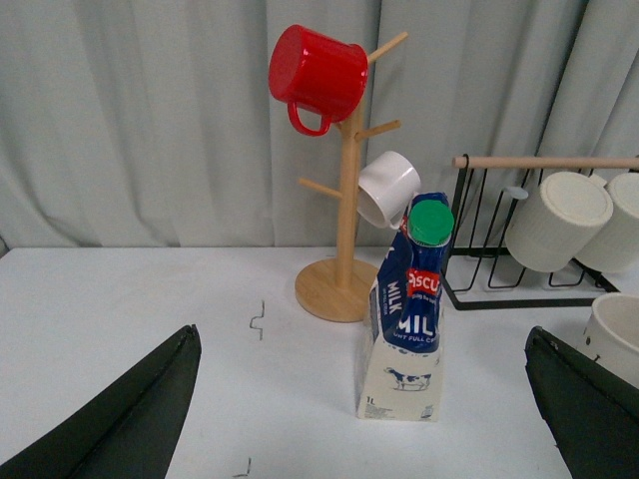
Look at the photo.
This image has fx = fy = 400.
front-most of the tall blue-topped milk carton at pixel [408, 300], the spot at [476, 102] ... the tall blue-topped milk carton at pixel [408, 300]
the spot at [206, 55] camera range ... 43.8 cm
viewer distance to the spot at [309, 365] ... 42.0 cm
